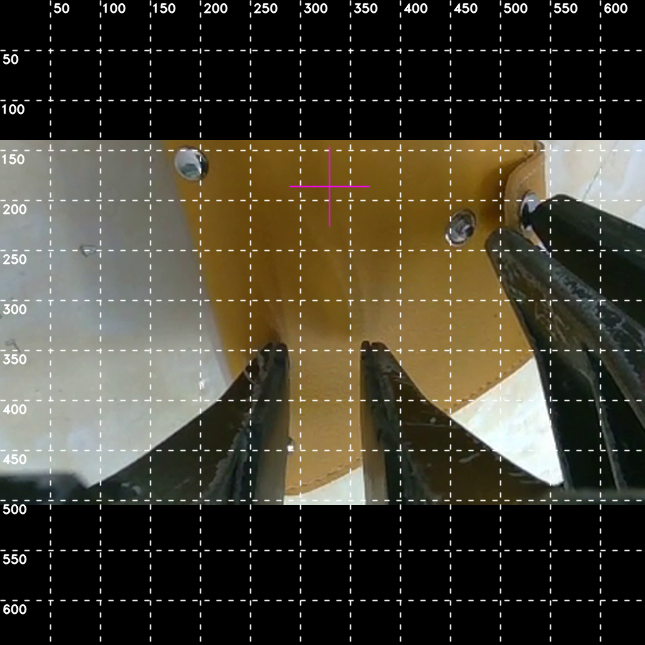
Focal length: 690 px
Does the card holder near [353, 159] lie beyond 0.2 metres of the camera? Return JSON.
{"estimate": false}
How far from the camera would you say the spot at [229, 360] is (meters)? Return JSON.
{"estimate_m": 0.149}
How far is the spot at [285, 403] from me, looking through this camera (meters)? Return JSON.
{"estimate_m": 0.142}
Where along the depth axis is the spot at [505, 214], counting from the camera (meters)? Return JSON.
{"estimate_m": 0.160}
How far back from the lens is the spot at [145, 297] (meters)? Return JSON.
{"estimate_m": 0.140}
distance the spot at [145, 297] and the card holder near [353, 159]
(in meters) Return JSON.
{"estimate_m": 0.050}
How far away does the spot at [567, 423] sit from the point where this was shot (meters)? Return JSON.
{"estimate_m": 0.145}
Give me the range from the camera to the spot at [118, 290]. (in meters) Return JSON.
{"estimate_m": 0.136}
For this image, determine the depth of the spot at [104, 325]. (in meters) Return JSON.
{"estimate_m": 0.138}
